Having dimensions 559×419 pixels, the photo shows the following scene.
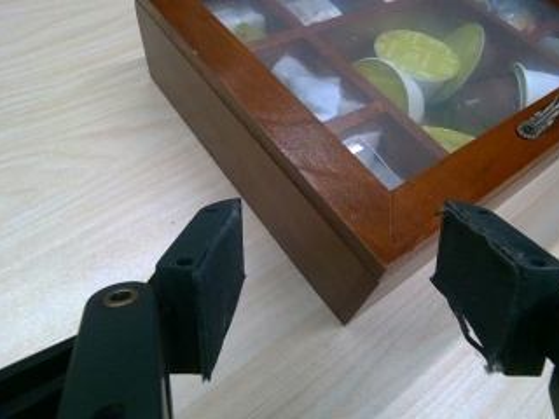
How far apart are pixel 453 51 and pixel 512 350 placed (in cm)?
20.0

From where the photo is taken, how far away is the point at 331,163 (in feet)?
0.47

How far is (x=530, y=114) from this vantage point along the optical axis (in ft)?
0.54

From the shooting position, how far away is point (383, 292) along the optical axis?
157 mm

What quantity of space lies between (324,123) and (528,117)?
9.4cm

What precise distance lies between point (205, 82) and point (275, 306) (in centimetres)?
10.6

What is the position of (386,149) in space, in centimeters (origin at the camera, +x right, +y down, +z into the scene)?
(4.7, -2.6, 16.0)

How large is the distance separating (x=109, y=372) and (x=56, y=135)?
198 millimetres

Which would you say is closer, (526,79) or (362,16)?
(526,79)

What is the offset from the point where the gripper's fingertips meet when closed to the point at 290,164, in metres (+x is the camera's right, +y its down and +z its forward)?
(-0.015, -0.023, 0.031)

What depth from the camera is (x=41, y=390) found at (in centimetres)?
6.3

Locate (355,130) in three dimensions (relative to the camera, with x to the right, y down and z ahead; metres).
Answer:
(0.034, -0.035, 0.164)

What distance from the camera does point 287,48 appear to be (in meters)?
0.19

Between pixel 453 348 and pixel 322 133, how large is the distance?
0.369ft

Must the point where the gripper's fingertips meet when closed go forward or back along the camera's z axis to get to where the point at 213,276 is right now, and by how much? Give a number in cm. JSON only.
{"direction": "back", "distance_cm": 3.3}

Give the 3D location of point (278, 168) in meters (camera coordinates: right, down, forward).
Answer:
(0.000, -0.016, 0.151)

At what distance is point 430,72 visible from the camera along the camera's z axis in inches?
8.00

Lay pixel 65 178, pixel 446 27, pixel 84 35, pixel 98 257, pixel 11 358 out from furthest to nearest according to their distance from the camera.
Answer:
pixel 84 35 → pixel 446 27 → pixel 65 178 → pixel 98 257 → pixel 11 358

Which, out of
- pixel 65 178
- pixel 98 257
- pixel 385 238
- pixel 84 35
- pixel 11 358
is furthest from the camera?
pixel 84 35

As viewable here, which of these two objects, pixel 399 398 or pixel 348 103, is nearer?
pixel 399 398

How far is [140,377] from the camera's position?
2.07 inches

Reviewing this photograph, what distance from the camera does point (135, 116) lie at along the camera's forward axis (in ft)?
0.75

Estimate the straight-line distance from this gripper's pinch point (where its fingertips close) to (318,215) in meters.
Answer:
0.03

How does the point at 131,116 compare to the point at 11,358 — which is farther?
the point at 131,116

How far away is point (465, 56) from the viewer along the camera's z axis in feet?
0.70

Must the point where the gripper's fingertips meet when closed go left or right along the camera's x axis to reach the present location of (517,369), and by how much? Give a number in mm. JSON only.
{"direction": "right", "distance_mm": 26}

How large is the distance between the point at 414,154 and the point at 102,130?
170mm
